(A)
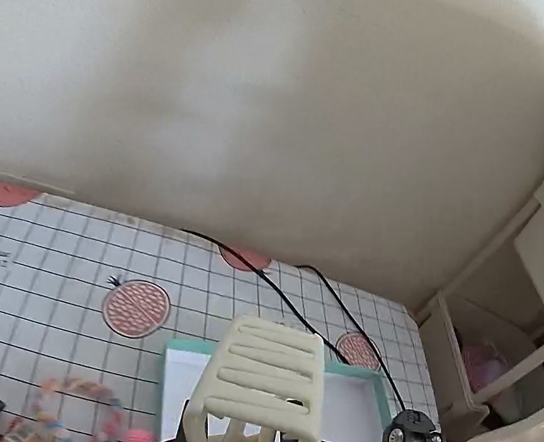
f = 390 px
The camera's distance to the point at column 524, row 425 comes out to 31.0 cm.
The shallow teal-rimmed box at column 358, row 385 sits 38.6 cm from the camera.
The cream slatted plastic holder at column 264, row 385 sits 8.7 cm from the camera.
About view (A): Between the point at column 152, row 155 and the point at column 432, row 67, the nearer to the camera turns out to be the point at column 432, row 67.
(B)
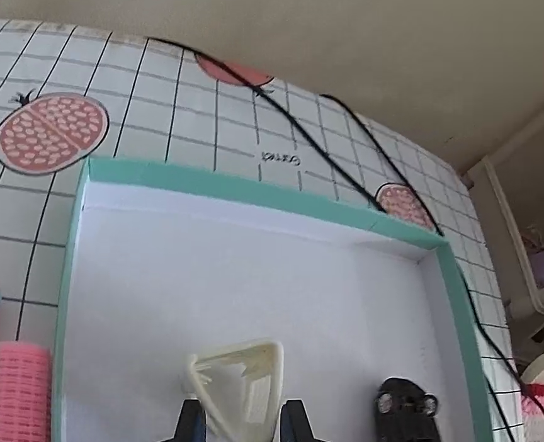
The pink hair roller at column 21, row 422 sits 9.3 cm from the camera.
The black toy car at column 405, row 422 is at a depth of 16.2 cm.
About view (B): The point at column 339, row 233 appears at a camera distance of 23.2 cm.
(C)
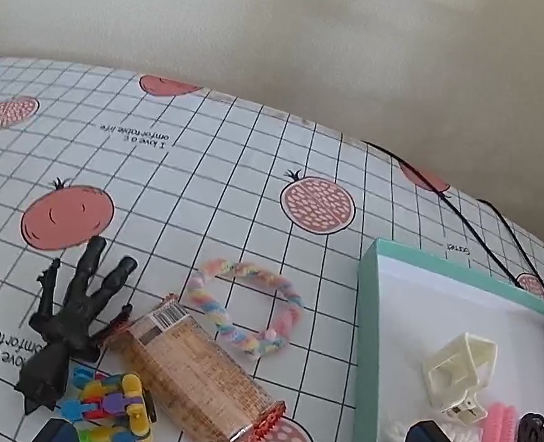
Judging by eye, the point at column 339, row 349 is 24.1 cm from the camera.
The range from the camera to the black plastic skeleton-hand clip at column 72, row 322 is 18.0 cm.
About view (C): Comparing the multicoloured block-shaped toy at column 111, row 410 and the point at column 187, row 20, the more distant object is the point at column 187, row 20.
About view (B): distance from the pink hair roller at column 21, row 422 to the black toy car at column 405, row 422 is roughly 16.8 cm
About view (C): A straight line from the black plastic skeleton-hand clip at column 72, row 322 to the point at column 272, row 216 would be 17.2 cm long.
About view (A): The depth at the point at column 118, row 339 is 31.3 cm.
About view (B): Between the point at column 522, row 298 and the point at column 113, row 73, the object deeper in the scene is the point at column 522, row 298.
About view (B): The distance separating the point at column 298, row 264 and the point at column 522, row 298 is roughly 30.4 cm.
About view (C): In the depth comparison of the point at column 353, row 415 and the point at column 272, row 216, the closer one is the point at column 353, row 415.
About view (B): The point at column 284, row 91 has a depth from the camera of 31.1 cm.
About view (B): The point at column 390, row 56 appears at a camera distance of 38.0 cm.
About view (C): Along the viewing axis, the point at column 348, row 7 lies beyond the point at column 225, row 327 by 17.5 cm.
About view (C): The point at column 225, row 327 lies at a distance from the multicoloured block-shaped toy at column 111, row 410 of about 8.0 cm.
